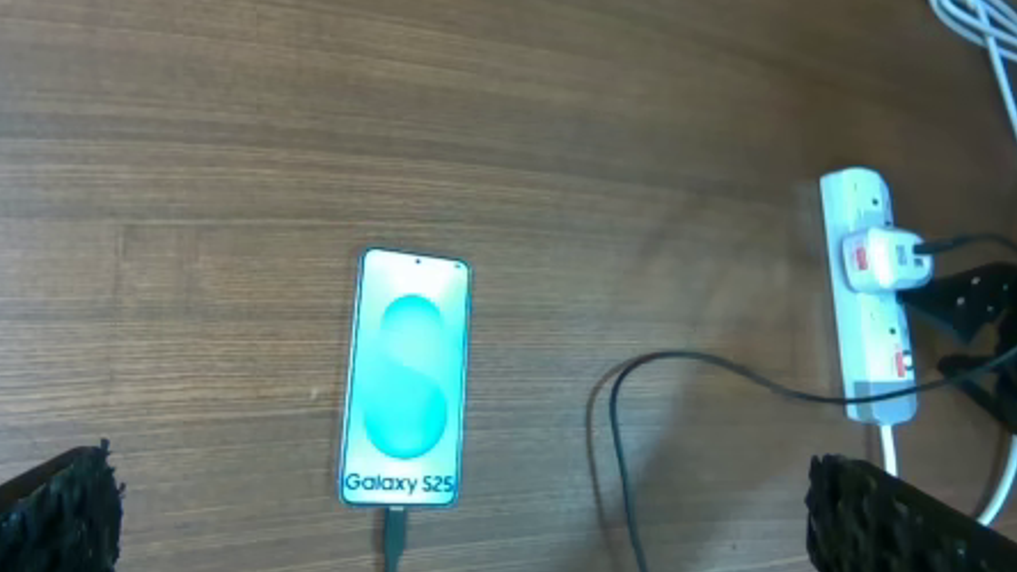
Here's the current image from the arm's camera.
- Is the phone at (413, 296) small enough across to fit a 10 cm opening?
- yes
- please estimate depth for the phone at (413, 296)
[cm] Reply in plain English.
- From the lens, the phone at (413, 296) is about 44.8 cm away.
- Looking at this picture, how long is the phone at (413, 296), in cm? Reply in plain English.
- The maximum extent of the phone at (413, 296) is roughly 14.3 cm.
